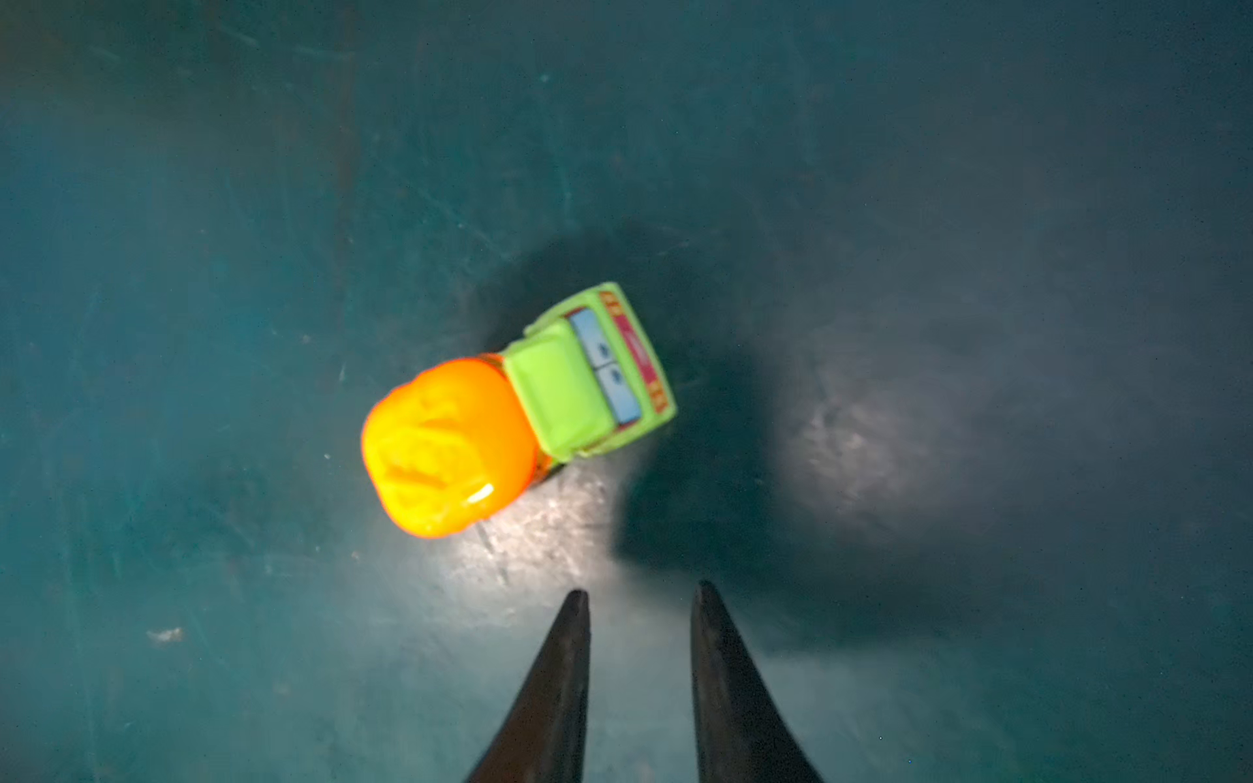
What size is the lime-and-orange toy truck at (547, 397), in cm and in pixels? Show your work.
True size ~ 5.1 cm
Opposite edges: (375, 486), (650, 344)
Size in the image = sqrt((650 - 375)**2 + (486 - 344)**2) = 309 px
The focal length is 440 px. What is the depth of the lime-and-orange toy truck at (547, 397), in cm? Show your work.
Depth = focal length * true size / size in the image = 440 * 5.1 / 309 = 7.3 cm
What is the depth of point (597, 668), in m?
0.117
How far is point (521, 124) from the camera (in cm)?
9.6
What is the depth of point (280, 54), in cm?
10.2
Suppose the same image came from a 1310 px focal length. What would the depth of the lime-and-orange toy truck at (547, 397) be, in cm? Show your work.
Depth = focal length * true size / size in the image = 1310 * 5.1 / 309 = 21.6 cm
